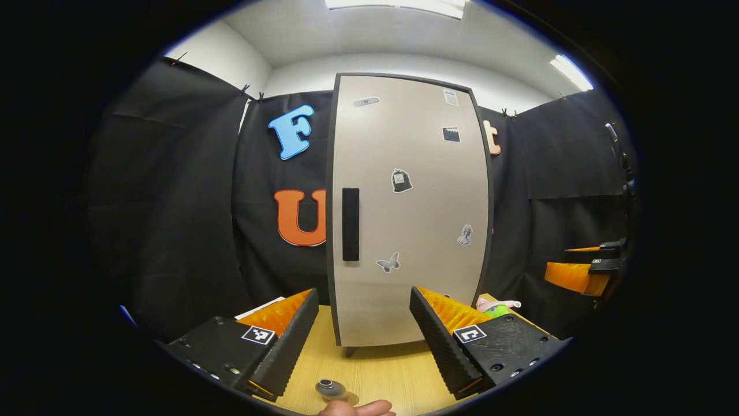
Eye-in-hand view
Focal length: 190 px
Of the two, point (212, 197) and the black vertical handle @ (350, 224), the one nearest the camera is the black vertical handle @ (350, 224).
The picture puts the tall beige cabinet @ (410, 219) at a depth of 14 inches.
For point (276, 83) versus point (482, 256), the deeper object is point (276, 83).
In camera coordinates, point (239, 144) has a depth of 31 inches.
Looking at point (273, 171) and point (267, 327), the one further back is point (273, 171).
